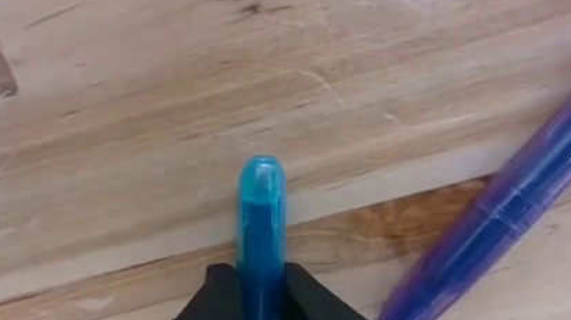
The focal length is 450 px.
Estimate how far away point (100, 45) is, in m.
0.07
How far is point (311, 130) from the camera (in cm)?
7.7
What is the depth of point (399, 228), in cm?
8.4
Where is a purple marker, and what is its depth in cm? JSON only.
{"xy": [534, 185], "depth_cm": 7.8}
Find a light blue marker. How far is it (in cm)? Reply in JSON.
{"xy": [261, 235], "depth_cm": 8.4}
